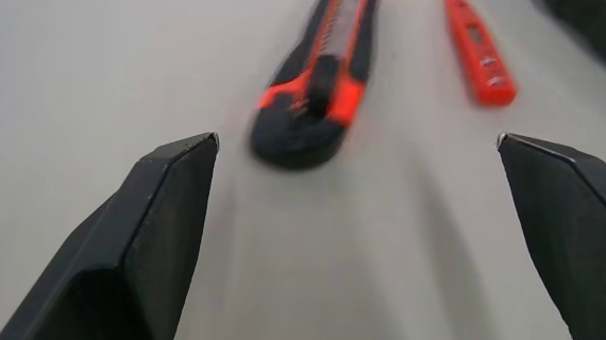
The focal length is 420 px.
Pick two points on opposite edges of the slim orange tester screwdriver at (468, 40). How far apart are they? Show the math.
Actual span ~ 1.6 cm
Opposite edges: (457, 46), (487, 31)
Span in the image = sqrt((487 - 457)**2 + (46 - 31)**2) = 34 px
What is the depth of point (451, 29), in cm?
21.4
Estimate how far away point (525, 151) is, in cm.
9.0
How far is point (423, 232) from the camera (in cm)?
14.3
